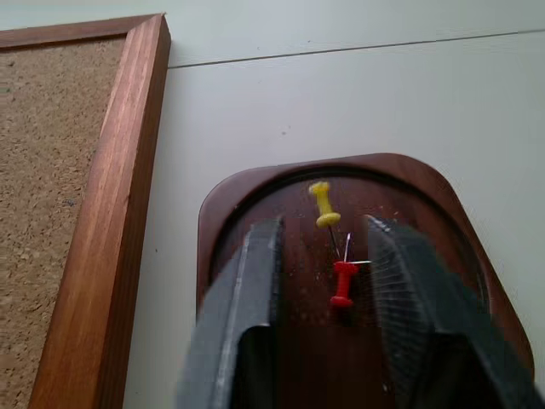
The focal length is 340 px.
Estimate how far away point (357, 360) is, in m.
0.094
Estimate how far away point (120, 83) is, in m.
0.161
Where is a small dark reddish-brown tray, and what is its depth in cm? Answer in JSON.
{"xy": [430, 182], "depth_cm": 12.2}
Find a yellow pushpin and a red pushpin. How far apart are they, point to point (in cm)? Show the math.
Yellow pushpin: pixel (323, 205), depth ≈ 10.8 cm
Red pushpin: pixel (342, 282), depth ≈ 9.4 cm
Gap in the image plane ≈ 2.2 cm
Depth gap = 10.8 − 9.4 = 1.4 cm
Straight-line distance = √(gap in the image plane² + depth gap²) = √(2.2² + 1.4²) = 2.6 cm
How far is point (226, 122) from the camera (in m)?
0.157
